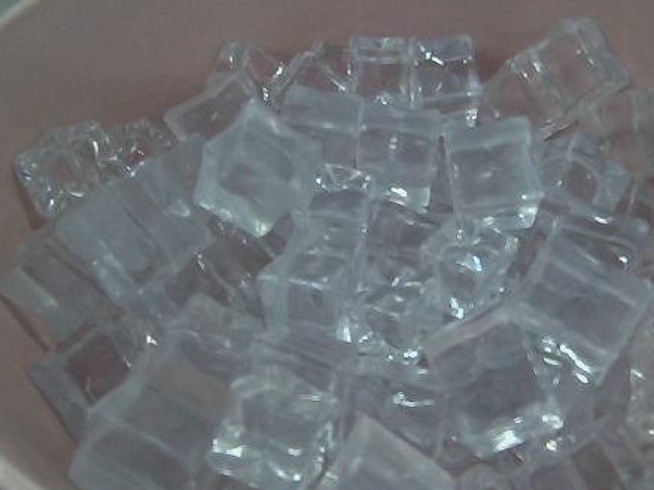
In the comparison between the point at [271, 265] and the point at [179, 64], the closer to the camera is the point at [271, 265].
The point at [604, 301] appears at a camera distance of 146 mm.
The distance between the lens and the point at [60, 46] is 185 mm.
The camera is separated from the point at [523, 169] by 177 mm.
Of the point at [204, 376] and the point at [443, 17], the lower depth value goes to the point at [204, 376].
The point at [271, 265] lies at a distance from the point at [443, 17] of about 104 mm.
